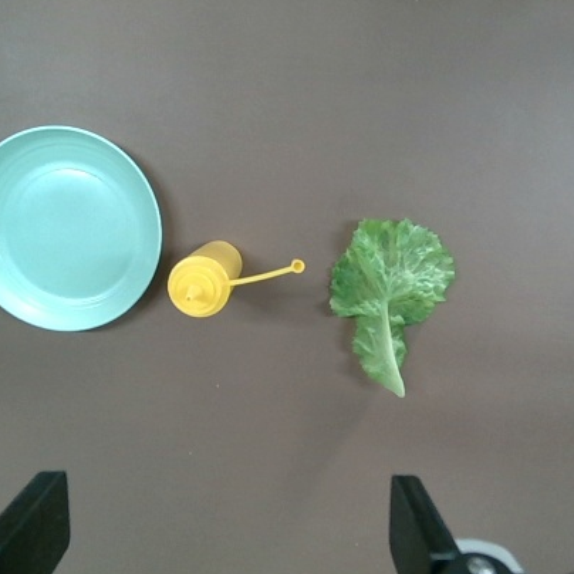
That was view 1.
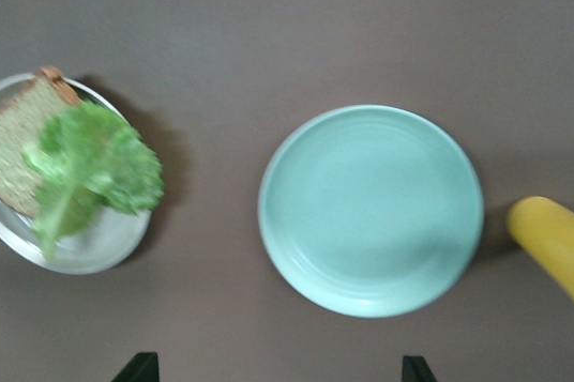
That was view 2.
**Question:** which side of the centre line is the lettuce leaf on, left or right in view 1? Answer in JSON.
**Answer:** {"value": "right"}

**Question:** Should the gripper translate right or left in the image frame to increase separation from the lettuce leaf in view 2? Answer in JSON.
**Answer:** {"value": "right"}

